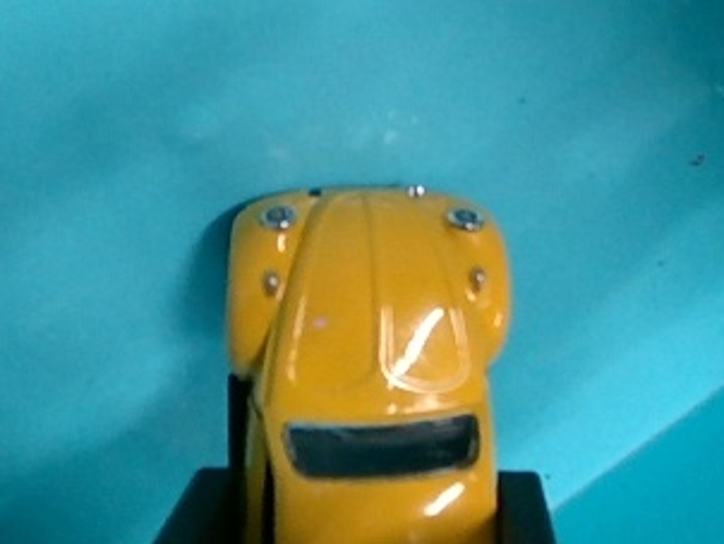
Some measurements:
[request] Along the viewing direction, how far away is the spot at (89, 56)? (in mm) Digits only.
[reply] 144
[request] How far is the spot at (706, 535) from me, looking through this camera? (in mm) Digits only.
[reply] 226
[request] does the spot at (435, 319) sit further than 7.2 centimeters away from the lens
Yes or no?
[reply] Yes
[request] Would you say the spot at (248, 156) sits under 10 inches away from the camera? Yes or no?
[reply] Yes
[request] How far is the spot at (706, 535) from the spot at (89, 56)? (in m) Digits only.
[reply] 0.179
